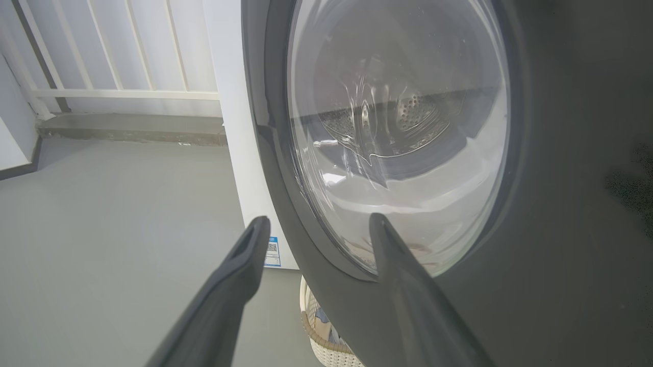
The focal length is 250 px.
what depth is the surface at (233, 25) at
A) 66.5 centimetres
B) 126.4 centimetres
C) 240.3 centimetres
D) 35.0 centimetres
D
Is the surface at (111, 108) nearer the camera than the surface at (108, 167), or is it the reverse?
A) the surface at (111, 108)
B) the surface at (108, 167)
B
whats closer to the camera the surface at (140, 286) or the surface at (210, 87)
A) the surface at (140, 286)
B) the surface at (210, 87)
A
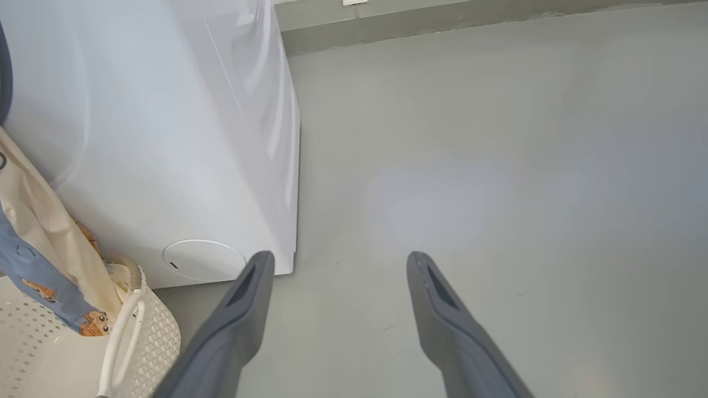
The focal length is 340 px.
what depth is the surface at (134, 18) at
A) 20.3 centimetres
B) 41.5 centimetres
A
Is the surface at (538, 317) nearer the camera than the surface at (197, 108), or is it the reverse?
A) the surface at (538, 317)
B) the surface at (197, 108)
B
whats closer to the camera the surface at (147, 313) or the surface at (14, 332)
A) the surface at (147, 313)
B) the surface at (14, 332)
A
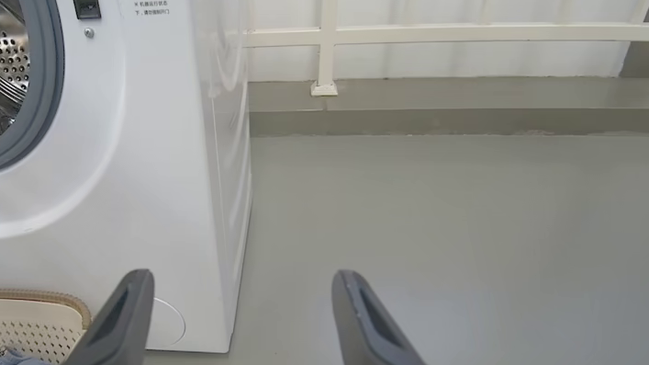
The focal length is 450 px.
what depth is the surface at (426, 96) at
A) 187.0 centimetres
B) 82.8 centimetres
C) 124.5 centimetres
C
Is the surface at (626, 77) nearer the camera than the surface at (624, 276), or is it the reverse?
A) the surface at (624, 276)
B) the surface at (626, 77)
A
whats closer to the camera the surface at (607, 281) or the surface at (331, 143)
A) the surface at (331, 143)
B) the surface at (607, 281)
B
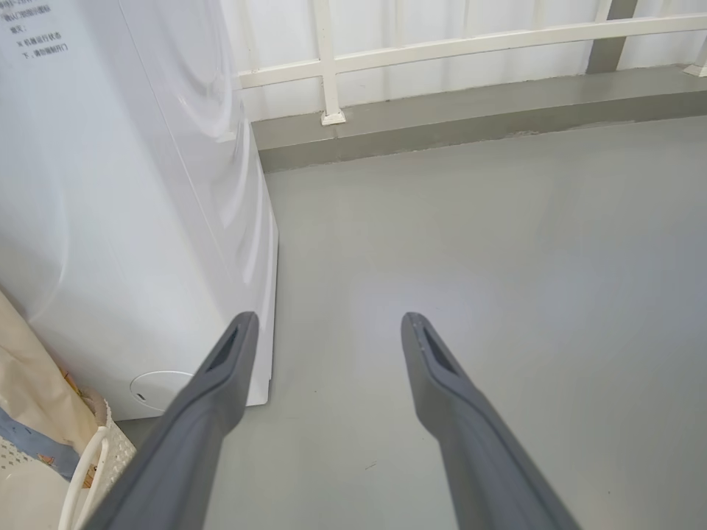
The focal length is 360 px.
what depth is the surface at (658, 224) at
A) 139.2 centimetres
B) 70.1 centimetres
B
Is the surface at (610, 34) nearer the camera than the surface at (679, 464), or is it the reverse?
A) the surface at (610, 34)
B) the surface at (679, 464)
B
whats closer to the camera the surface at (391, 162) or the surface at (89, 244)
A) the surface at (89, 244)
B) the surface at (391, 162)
A
